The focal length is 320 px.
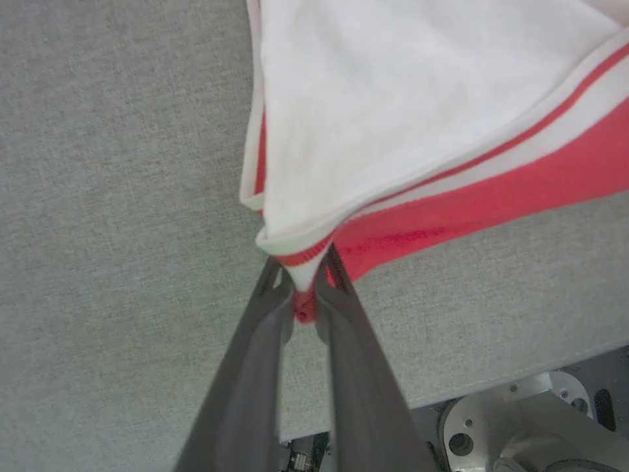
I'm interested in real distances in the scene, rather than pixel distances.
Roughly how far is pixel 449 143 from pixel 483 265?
0.059 metres

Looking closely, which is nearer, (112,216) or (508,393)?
(112,216)

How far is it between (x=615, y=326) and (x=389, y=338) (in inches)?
4.60

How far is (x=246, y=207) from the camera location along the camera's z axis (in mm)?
131

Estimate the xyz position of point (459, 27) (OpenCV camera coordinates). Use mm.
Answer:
(56, -80, 122)

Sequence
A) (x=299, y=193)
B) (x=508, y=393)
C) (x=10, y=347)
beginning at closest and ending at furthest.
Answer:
(x=299, y=193) → (x=10, y=347) → (x=508, y=393)

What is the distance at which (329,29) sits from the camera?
0.115 m

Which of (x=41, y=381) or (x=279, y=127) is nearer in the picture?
(x=279, y=127)

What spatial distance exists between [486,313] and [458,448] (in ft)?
1.097

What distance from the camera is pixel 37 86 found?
119 mm

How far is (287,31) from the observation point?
0.116 m

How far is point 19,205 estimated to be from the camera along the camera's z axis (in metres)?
0.124

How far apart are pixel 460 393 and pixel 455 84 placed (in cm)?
14.6

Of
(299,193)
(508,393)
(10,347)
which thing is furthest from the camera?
(508,393)

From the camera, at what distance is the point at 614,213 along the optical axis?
14.8cm

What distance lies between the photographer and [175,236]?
0.131m

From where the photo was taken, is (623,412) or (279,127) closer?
(279,127)

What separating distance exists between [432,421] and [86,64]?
463mm

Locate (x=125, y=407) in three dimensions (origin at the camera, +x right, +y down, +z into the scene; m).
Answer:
(-0.090, 0.082, 0.145)

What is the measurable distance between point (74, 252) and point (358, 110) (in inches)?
5.17

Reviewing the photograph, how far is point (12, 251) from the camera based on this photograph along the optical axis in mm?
127

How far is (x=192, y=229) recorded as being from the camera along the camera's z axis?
13.1cm

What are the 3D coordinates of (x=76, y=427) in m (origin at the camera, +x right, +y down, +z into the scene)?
(-0.115, 0.094, 0.146)
